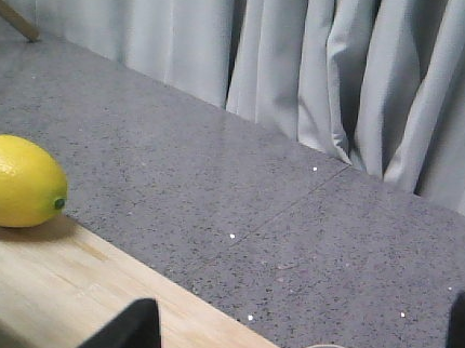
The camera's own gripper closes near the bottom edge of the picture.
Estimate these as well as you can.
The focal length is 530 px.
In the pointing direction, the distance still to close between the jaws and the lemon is 247mm.
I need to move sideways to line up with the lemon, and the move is 196mm to the left.
